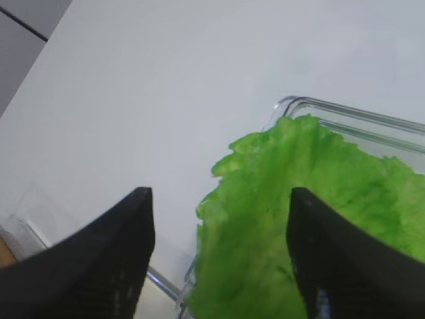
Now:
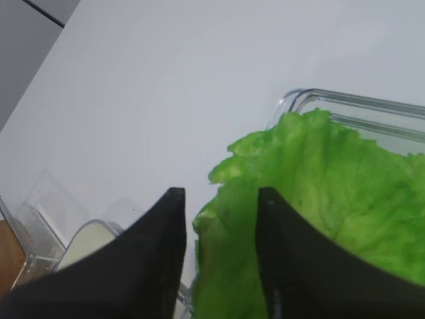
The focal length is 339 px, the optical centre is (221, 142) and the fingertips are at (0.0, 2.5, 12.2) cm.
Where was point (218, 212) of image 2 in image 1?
[219, 200]
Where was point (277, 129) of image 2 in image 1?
[273, 131]
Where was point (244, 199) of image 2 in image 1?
[242, 189]
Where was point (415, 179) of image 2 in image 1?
[388, 179]
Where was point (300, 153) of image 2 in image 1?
[292, 152]
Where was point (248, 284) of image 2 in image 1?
[242, 263]
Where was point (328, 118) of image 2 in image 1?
[318, 123]
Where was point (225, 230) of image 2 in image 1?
[225, 215]
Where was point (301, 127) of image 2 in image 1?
[294, 130]
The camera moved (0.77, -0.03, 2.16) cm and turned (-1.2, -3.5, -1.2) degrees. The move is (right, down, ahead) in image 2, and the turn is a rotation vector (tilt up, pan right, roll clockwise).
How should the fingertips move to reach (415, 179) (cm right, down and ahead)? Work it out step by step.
Same point in image 1: (388, 179)
Lens distortion: small, but there's too little parallax to triangulate reliably
Depth by eye ≈ 15.4 cm
Right of the camera = (x - centre x) * depth / focal length = (415 - 221) * 15.4 / 339 = 8.8 cm
Down from the camera = (y - centre y) * depth / focal length = (179 - 142) * 15.4 / 339 = 1.7 cm
Offset = (right, down, depth) - fingertips = (8.8, 1.7, 15.4) - (0.0, 2.5, 12.2) = (8.8, -0.8, 3.2) cm
Between the fingers? no
